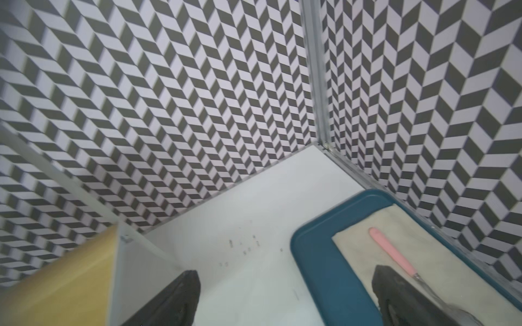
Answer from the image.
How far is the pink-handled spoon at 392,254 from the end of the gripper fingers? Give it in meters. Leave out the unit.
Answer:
0.275
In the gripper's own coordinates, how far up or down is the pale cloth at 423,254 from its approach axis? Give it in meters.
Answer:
0.143 down
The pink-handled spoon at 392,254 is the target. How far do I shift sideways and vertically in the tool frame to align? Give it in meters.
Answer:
0.186 right, 0.149 down
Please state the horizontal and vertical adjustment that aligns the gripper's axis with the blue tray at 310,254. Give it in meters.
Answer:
0.071 right, 0.190 down
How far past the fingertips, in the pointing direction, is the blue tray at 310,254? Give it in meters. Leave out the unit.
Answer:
0.170
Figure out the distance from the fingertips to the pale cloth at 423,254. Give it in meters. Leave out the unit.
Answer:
0.300
